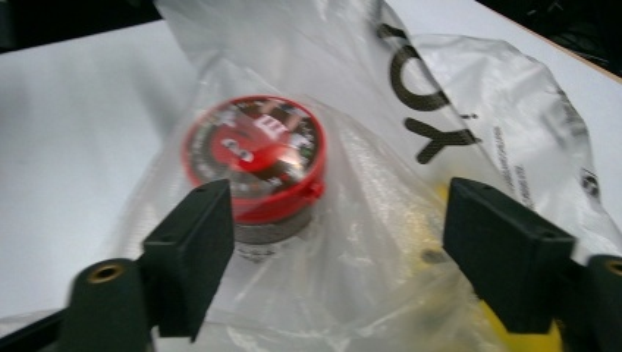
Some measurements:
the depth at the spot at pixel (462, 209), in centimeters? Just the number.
8.9

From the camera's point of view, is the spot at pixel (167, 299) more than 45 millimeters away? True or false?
True

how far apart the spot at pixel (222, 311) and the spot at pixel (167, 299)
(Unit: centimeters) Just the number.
11.6

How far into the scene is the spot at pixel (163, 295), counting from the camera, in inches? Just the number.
2.5

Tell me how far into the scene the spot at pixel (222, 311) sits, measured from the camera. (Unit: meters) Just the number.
0.168

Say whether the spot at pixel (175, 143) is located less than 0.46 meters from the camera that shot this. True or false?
True

